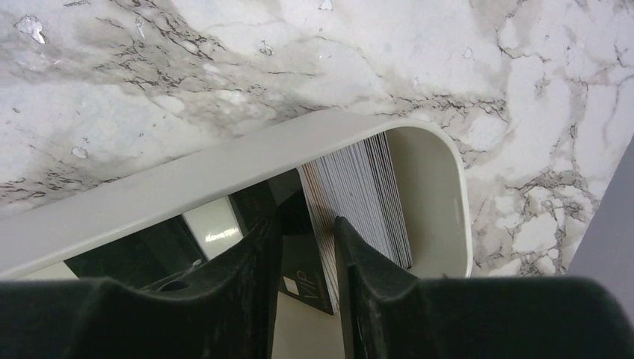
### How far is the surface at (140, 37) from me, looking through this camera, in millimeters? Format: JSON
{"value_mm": 146}

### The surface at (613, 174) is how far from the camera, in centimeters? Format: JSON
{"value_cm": 30.8}

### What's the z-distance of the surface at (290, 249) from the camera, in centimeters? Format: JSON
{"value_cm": 15.6}

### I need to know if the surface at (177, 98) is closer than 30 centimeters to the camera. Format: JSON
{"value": true}

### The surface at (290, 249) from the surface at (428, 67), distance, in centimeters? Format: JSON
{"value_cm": 14.2}

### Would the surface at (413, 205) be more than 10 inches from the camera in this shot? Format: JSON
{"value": false}

